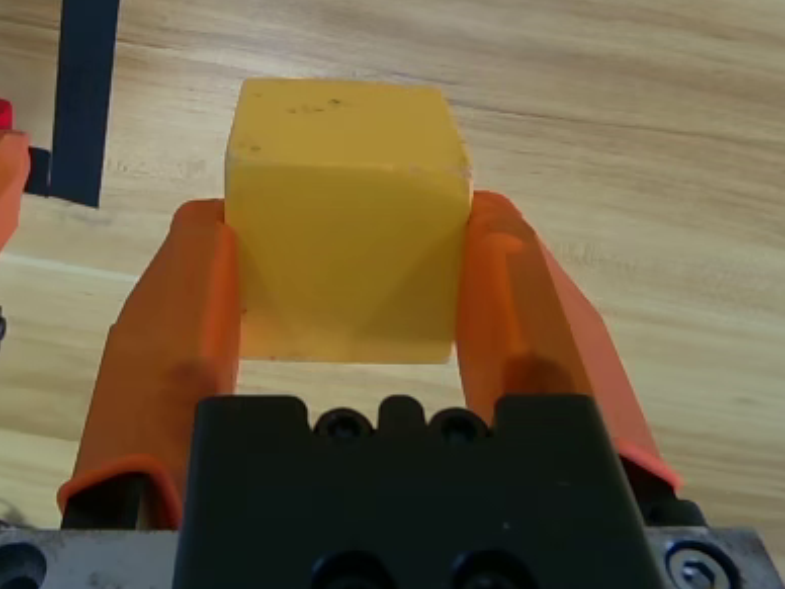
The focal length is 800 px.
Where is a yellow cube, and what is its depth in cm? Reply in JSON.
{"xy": [344, 171], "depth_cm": 12.9}
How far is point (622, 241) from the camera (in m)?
0.312
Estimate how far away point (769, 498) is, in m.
0.363
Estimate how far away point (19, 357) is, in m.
0.340
